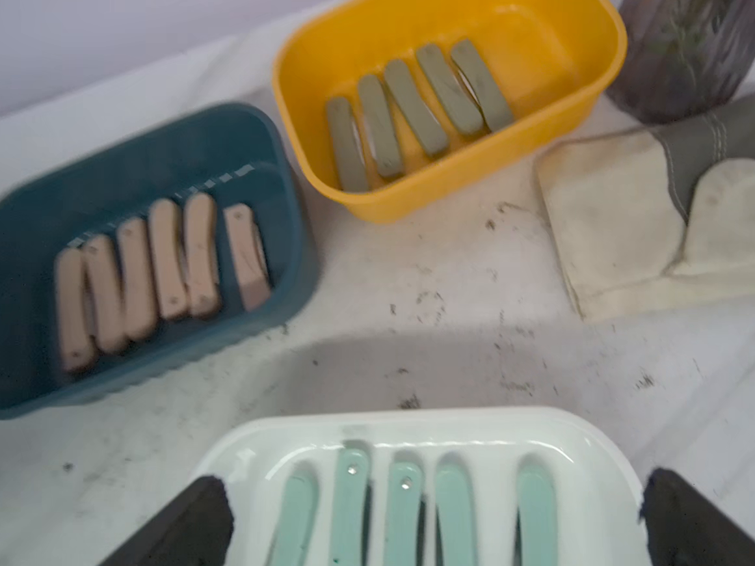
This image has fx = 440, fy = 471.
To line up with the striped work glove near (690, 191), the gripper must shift right.
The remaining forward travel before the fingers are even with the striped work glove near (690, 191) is 23 cm.
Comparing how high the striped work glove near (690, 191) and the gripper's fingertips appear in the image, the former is higher.
